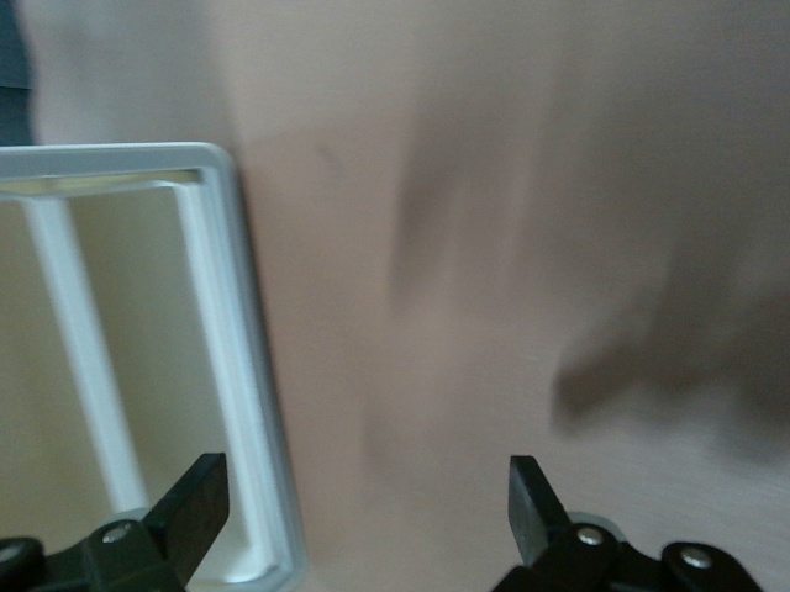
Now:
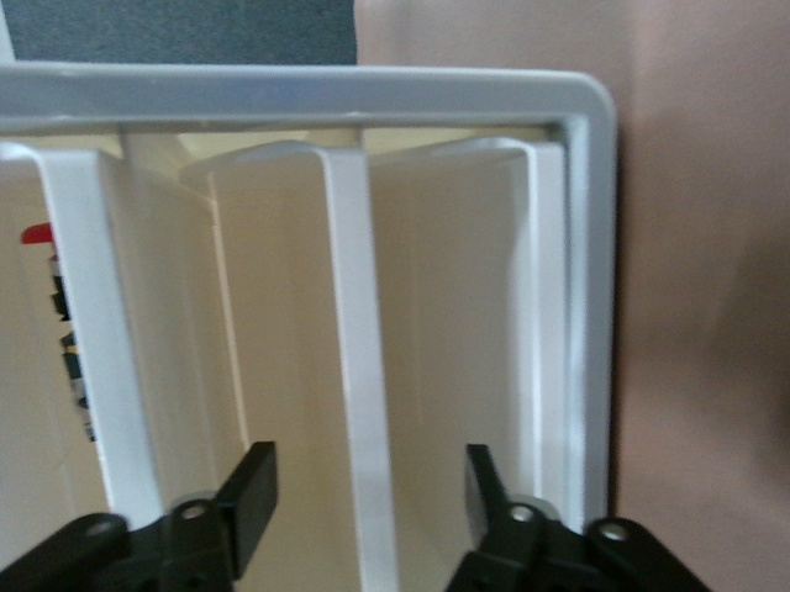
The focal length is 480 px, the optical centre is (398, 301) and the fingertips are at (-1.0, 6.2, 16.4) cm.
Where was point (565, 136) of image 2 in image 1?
[203, 176]
